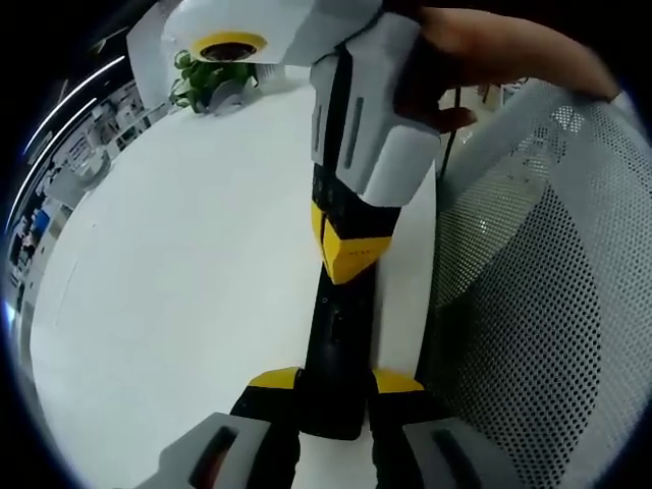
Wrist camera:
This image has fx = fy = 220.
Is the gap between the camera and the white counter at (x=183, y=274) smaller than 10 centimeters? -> No
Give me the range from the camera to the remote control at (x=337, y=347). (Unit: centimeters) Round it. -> It's 12 centimeters away.
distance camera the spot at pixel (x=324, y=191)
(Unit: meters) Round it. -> The depth is 0.11 meters.
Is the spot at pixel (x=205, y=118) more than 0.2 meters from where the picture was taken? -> Yes
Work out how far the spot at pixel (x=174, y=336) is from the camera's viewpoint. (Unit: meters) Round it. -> 0.13 meters or so.
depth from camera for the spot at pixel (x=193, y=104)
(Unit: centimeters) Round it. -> 38 centimeters or so.
